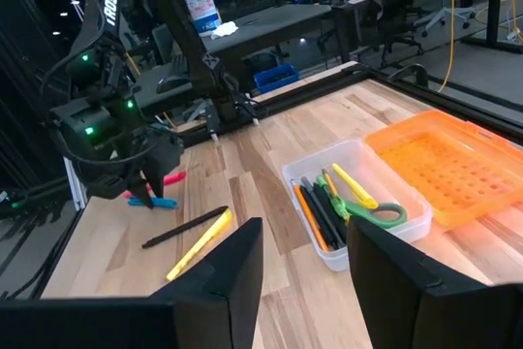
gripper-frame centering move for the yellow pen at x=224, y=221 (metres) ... 0.087 left, 0.179 down
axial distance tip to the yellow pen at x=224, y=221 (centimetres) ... 32.5
